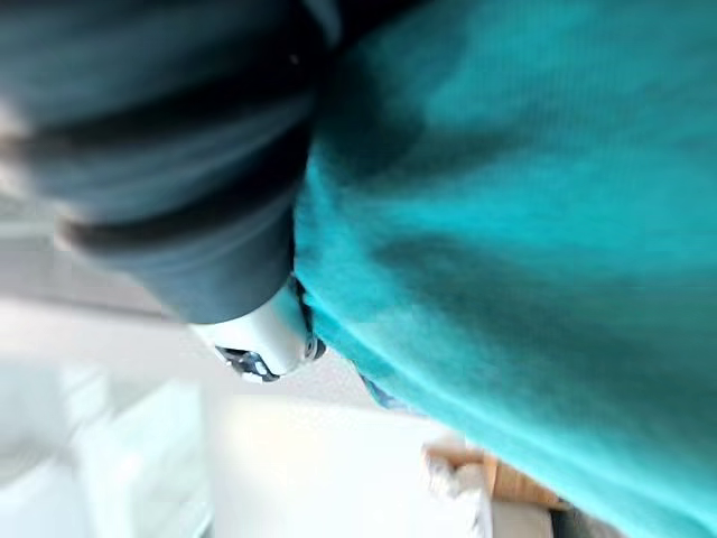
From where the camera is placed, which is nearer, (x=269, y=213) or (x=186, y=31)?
(x=186, y=31)

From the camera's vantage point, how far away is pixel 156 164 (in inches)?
2.57

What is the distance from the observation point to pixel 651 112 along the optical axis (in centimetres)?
8.1

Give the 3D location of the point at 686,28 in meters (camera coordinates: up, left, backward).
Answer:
(0.056, -0.075, -0.072)

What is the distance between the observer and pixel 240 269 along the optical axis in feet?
0.320

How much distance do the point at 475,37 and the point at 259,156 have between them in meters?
0.063

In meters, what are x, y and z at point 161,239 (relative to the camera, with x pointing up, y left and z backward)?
(0.010, 0.044, -0.080)

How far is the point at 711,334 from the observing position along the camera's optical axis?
8.9 cm

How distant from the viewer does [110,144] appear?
61mm

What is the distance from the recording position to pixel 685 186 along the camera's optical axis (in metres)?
0.082

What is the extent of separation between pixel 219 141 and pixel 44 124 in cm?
2.9

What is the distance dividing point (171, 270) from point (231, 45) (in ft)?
0.177

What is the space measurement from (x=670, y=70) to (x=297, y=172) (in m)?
0.092

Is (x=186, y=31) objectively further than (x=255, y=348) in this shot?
No

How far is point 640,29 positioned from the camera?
0.249ft

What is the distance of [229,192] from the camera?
7.9 centimetres

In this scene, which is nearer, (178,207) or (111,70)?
(111,70)

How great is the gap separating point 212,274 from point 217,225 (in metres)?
0.019

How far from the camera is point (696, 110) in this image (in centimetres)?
7.6

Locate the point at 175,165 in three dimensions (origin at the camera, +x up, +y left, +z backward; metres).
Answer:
(0.023, 0.034, -0.067)

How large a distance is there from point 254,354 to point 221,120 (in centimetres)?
9.7

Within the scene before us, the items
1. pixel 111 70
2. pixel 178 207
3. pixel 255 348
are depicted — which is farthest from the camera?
pixel 255 348

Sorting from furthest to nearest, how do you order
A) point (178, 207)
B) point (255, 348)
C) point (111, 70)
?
point (255, 348)
point (178, 207)
point (111, 70)
